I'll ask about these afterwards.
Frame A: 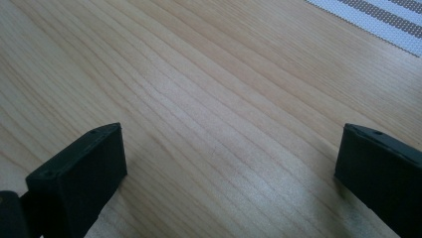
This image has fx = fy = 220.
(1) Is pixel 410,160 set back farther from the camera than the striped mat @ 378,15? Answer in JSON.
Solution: {"estimate": false}
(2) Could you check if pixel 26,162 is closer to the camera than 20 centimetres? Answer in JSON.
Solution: {"estimate": true}
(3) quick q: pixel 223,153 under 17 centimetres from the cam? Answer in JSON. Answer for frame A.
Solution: {"estimate": true}
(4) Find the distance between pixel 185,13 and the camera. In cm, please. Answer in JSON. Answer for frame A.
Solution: {"estimate_cm": 14.3}
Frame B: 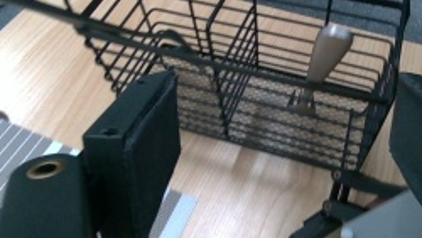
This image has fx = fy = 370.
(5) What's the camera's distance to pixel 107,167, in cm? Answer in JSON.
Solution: {"estimate_cm": 7.6}
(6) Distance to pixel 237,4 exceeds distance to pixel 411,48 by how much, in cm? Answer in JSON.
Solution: {"estimate_cm": 6.4}
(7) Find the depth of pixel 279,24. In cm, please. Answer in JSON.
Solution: {"estimate_cm": 38.9}
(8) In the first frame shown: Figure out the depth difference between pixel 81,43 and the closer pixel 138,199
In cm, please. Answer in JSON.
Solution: {"estimate_cm": 3.7}
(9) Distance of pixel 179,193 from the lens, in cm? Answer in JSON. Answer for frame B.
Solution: {"estimate_cm": 31.1}
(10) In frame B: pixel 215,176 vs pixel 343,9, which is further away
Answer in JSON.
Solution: {"estimate": "pixel 343,9"}
